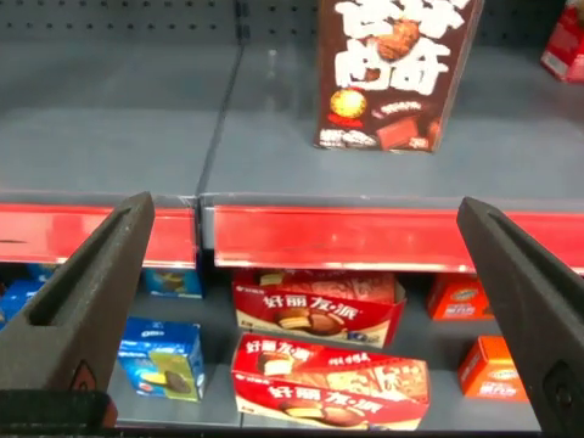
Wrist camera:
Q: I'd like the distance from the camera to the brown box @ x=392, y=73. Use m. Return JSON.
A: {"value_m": 0.266}
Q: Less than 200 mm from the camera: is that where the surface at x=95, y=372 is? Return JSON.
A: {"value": true}
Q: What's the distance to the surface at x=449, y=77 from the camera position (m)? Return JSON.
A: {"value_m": 0.266}
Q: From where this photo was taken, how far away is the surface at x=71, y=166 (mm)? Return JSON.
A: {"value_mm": 290}
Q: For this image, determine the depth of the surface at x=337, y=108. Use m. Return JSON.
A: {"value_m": 0.286}
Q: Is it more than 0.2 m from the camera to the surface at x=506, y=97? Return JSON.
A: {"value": true}
